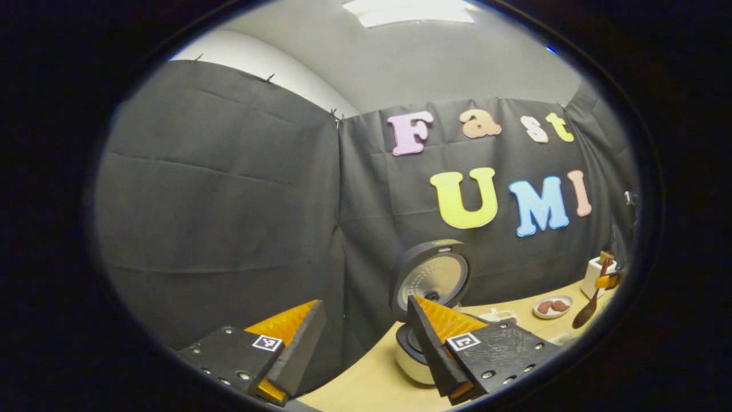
What depth would a depth sensor at the camera report for the cooker at 432,277?
[a] 21 centimetres
[b] 141 centimetres
[c] 40 centimetres
[d] 75 centimetres
Answer:
c
What depth would a depth sensor at the camera report for the surface at 506,245?
[a] 36 centimetres
[b] 68 centimetres
Answer:
b
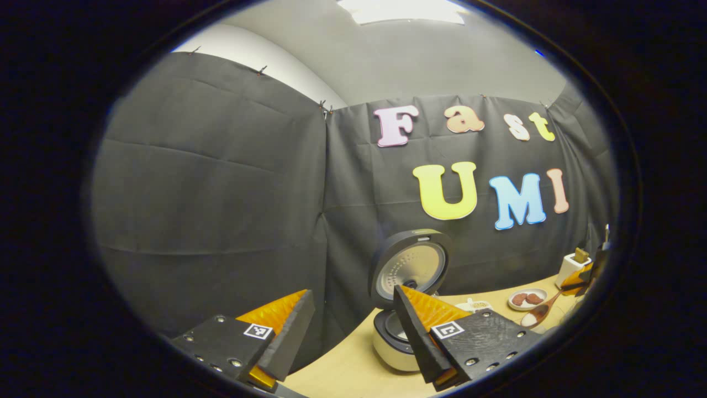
What depth would a depth sensor at the camera report for the surface at 369,154?
[a] 101 centimetres
[b] 221 centimetres
[c] 482 centimetres
Answer:
a
What depth would a depth sensor at the camera report for the surface at 244,309?
[a] 48 centimetres
[b] 74 centimetres
[c] 112 centimetres
Answer:
a
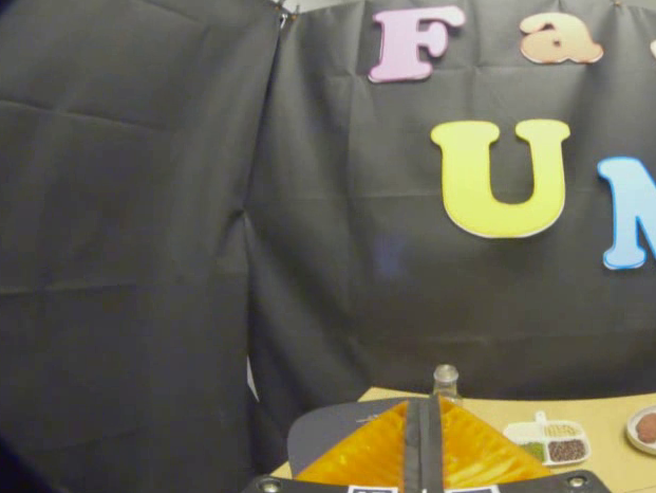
What depth would a depth sensor at the camera report for the small bottle at 444,380?
[a] 47 centimetres
[b] 96 centimetres
[c] 68 centimetres
[d] 33 centimetres
Answer:
a
What depth would a depth sensor at the camera report for the divided dish at 553,443?
[a] 23 centimetres
[b] 12 centimetres
[c] 42 centimetres
[d] 76 centimetres
Answer:
c
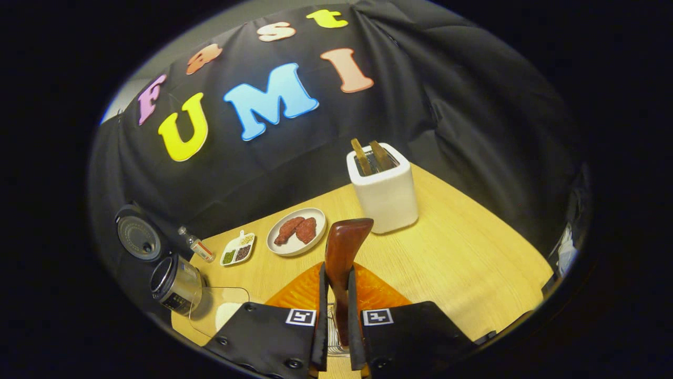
What depth would a depth sensor at the camera report for the surface at 396,210?
[a] 68 centimetres
[b] 33 centimetres
Answer:
b
What depth would a depth sensor at the camera report for the small divided dish at 237,250?
[a] 263 centimetres
[b] 152 centimetres
[c] 51 centimetres
[d] 88 centimetres
Answer:
c
